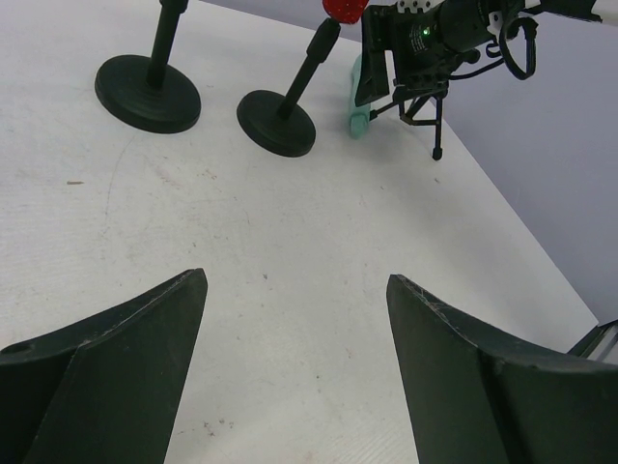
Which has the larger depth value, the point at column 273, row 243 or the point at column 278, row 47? I'd go with the point at column 278, row 47.
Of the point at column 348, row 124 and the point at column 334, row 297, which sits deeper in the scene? The point at column 348, row 124, it's more distant.
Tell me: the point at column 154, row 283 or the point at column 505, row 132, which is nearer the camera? The nearer one is the point at column 154, row 283.
